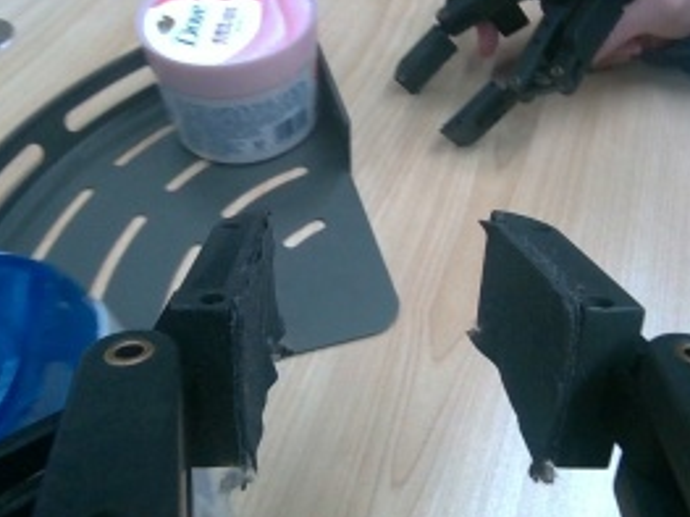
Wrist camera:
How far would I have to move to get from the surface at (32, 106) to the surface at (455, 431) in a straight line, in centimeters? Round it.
A string stretched from the surface at (32, 106) to the surface at (455, 431) would measure 33 cm.

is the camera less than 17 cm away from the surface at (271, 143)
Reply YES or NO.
NO.

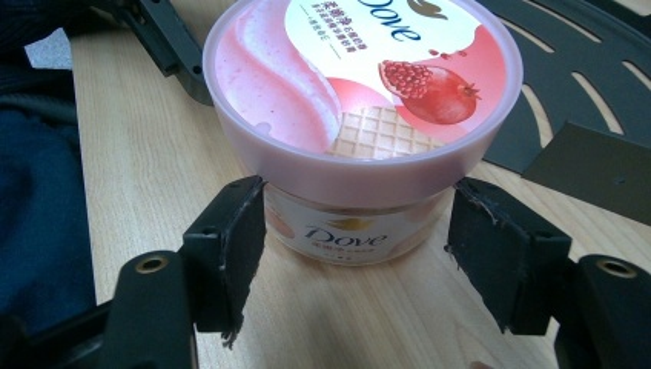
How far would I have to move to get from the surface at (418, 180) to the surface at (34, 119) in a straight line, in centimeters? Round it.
A string stretched from the surface at (418, 180) to the surface at (34, 119) would measure 30 cm.

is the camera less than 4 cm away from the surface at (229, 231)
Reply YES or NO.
NO.

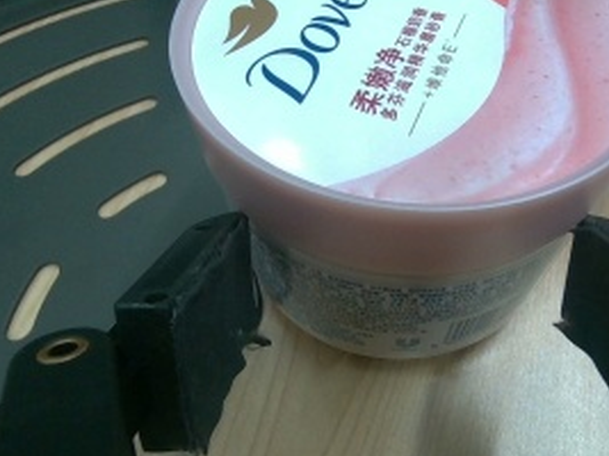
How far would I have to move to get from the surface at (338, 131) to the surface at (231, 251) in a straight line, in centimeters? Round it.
A string stretched from the surface at (338, 131) to the surface at (231, 251) would measure 3 cm.

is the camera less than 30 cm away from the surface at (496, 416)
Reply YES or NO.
YES.

